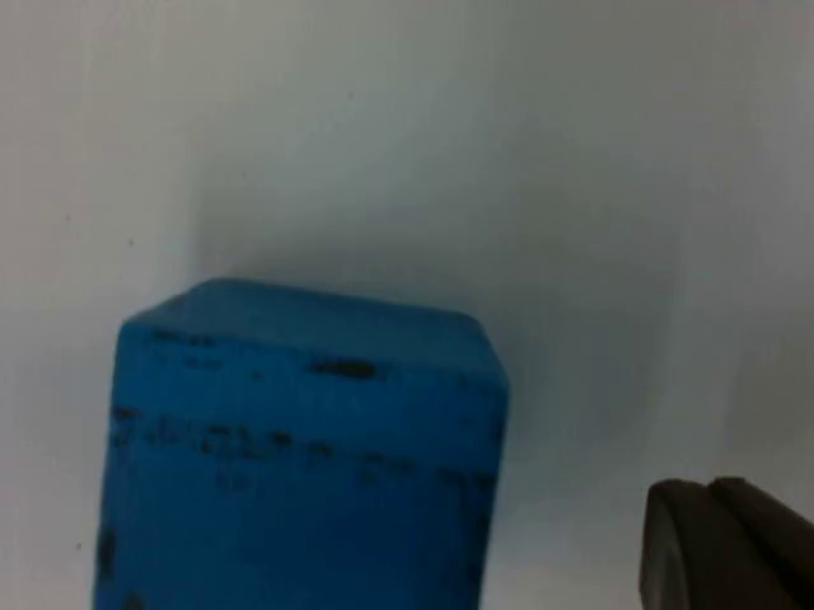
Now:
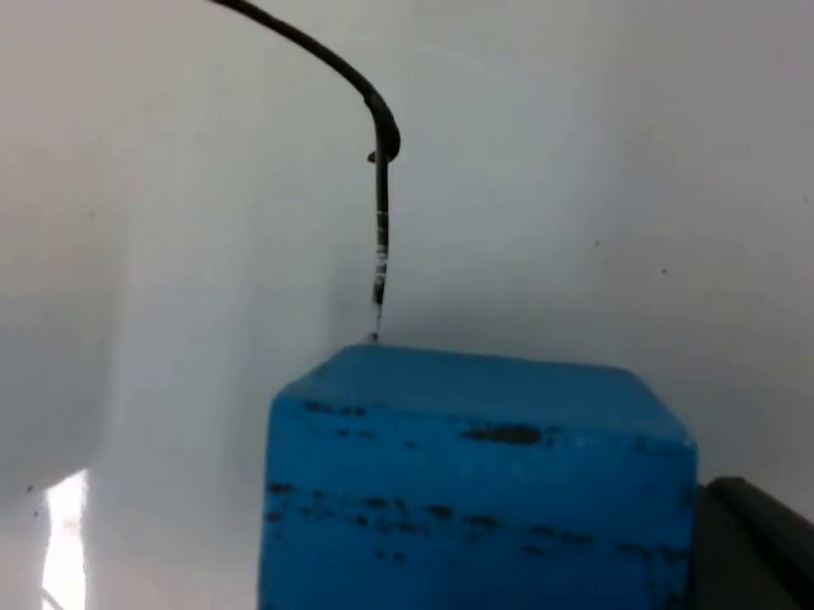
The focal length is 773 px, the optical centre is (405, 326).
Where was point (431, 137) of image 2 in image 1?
out of view
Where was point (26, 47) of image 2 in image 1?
out of view
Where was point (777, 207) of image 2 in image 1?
[227, 185]
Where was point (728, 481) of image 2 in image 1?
on the gripper
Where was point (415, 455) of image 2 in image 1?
moved
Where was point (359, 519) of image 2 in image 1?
moved
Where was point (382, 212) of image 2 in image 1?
out of view
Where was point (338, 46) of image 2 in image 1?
out of view
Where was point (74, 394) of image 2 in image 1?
out of view
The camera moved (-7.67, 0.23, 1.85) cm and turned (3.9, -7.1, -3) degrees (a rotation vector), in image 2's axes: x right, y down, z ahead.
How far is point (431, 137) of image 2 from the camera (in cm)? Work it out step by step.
In image 1: out of view, so can't triangulate
Depth by eye ≈ 14.0 cm
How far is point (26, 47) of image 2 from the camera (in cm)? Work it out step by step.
In image 1: out of view, so can't triangulate
Depth by eye ≈ 15.1 cm
